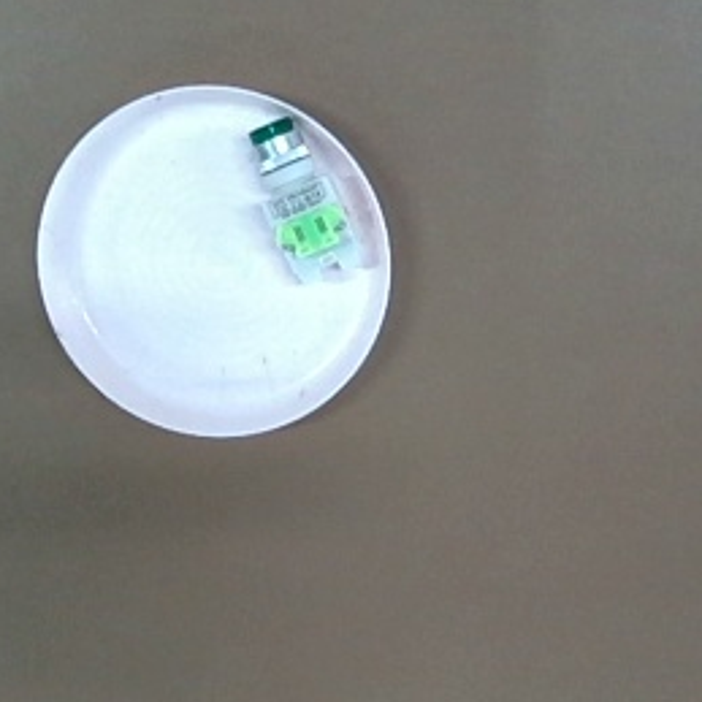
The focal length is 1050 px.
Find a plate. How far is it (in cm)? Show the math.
Location: (180, 313)
Endpoints: (39, 260), (388, 260)
Apparent span = 388 - 39 = 349 px
Actual span ≈ 18.4 cm
Depth = focal length × actual span / apparent span = 1050 × 18.4 / 349 = 55.4 cm
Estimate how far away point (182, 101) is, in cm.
53.6
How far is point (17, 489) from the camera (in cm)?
59.1
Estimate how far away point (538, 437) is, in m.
0.579
